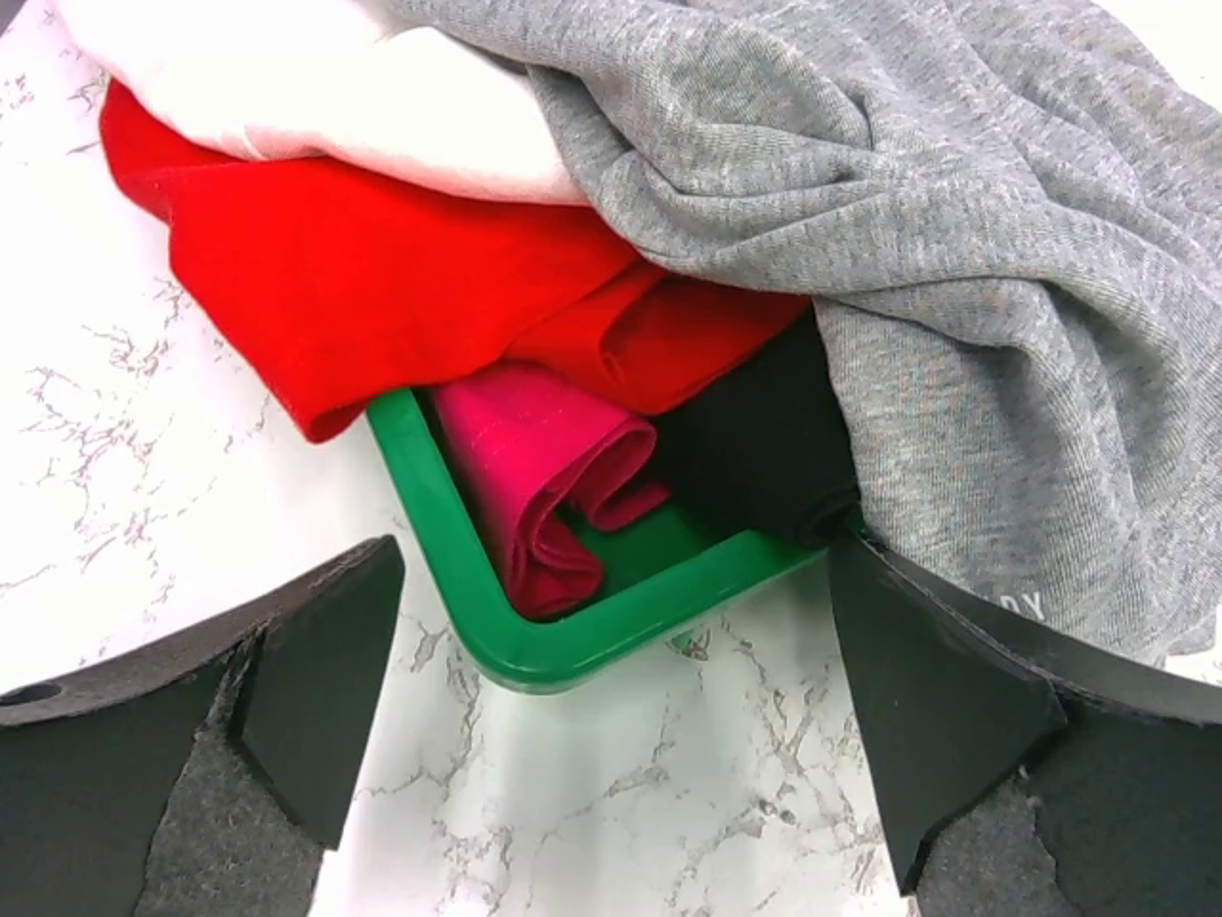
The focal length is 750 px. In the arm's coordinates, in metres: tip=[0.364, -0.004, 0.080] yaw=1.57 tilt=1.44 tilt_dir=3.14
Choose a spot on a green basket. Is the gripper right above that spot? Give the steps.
Green basket: at (575, 640)
Spot straight below the gripper: (610, 580)
Offset right in the picture: about -0.007 m
Offset up in the picture: about -0.013 m
Picture right, in the arm's axes = (cos(yaw), sin(yaw)) = (cos(1.57), sin(1.57)) = (0.001, 1.000)
Picture up, in the arm's axes = (-sin(yaw), cos(yaw)) = (-1.000, 0.001)
Move = offset right * picture right + offset up * picture up = -0.007 * (0.001, 1.000) + (-0.013) * (-1.000, 0.001) = (0.013, -0.007) m
Target = tip + move = (0.364, -0.004) + (0.013, -0.007) = (0.377, -0.011) m
Length of the move = sqrt(0.013^2 + (-0.007)^2) = 0.015 m
Lined up (within 0.02 m)? 0.015 < 0.02, so yes
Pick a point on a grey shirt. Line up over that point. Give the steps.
Grey shirt: at (955, 213)
Spot straight below the gripper: (610, 580)
Offset right in the picture: about 0.055 m
Offset up in the picture: about 0.039 m
Picture right, in the arm's axes = (cos(yaw), sin(yaw)) = (cos(1.57), sin(1.57)) = (0.001, 1.000)
Picture up, in the arm's axes = (-sin(yaw), cos(yaw)) = (-1.000, 0.001)
Move = offset right * picture right + offset up * picture up = 0.055 * (0.001, 1.000) + 0.039 * (-1.000, 0.001) = (-0.039, 0.055) m
Target = tip + move = (0.364, -0.004) + (-0.039, 0.055) = (0.325, 0.051) m
Length of the move = sqrt((-0.039)^2 + 0.055^2) = 0.067 m
Lined up before the move (within 0.02 m)? 0.067 >= 0.02, so no
